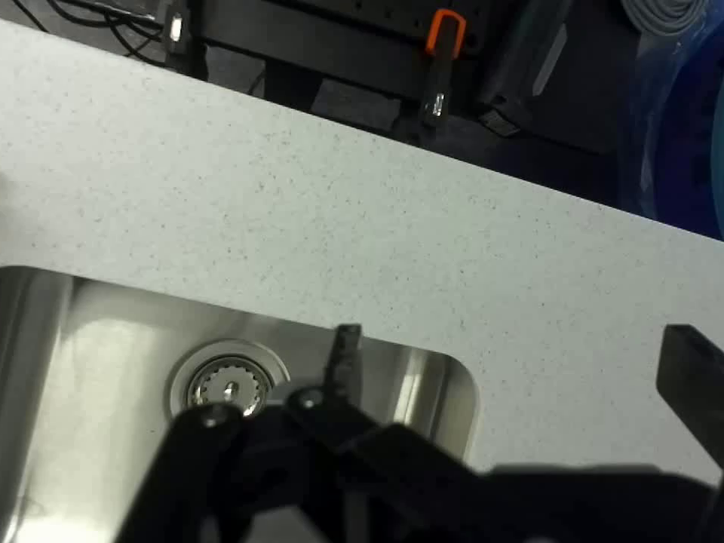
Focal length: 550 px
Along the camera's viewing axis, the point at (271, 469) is 11 cm out.
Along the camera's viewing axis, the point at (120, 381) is 55 cm out.
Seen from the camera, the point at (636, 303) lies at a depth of 47 cm.
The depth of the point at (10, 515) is 51 cm.
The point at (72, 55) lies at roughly 39 cm from the camera.
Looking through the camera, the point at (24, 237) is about 38 cm away.
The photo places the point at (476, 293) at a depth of 44 cm.
